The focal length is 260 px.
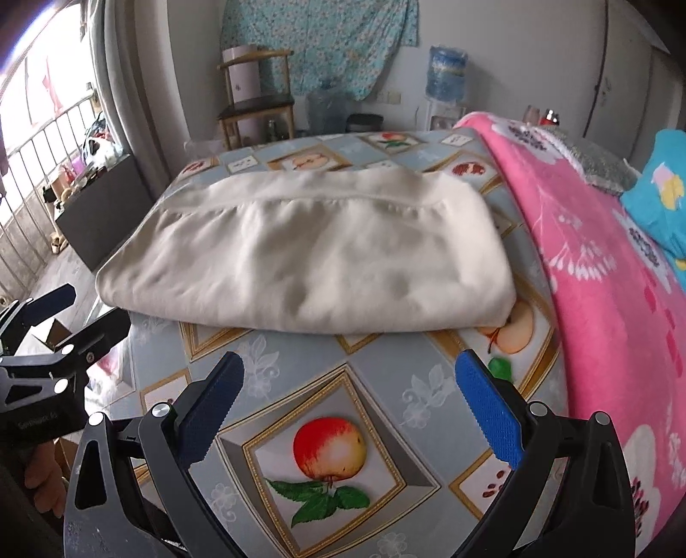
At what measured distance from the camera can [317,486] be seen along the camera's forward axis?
15.2 centimetres

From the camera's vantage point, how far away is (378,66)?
131.6 cm

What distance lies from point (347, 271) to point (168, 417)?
0.660ft

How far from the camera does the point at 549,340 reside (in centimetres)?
20.2

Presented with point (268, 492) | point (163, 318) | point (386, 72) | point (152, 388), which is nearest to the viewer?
point (268, 492)

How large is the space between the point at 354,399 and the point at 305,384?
4.3 centimetres

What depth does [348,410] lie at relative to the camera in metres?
0.192

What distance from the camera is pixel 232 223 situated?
29.7cm

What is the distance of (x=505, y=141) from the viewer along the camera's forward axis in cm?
45.9

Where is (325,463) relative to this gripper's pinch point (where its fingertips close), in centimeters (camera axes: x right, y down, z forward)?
(-2.0, 10.1, 3.5)

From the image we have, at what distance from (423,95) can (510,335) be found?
187.7 cm

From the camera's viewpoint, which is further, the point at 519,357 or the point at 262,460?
the point at 519,357

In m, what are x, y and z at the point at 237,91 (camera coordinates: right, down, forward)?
(-0.724, -1.223, 1.252)

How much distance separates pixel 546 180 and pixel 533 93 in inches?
70.45

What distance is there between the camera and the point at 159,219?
1.036ft

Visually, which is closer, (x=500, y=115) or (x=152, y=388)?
(x=152, y=388)

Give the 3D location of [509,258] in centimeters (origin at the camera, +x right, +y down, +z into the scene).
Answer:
(18.6, -2.8, 26.7)

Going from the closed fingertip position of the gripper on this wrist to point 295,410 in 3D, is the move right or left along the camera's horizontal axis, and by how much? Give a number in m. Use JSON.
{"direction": "left", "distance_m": 0.045}

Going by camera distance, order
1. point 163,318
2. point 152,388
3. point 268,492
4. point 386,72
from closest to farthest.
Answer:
1. point 268,492
2. point 152,388
3. point 163,318
4. point 386,72

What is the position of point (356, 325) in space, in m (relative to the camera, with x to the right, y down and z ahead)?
(0.006, 0.036, 0.218)

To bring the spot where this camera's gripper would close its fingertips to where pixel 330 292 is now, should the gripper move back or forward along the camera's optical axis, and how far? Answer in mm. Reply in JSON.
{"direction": "forward", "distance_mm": 102}

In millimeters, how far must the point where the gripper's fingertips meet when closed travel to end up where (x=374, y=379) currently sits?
94

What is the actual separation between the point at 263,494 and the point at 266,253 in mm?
220

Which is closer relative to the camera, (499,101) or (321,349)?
(321,349)

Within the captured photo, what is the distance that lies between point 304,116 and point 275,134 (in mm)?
245

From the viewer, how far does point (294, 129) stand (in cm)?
118.4

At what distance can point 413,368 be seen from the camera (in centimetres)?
21.4
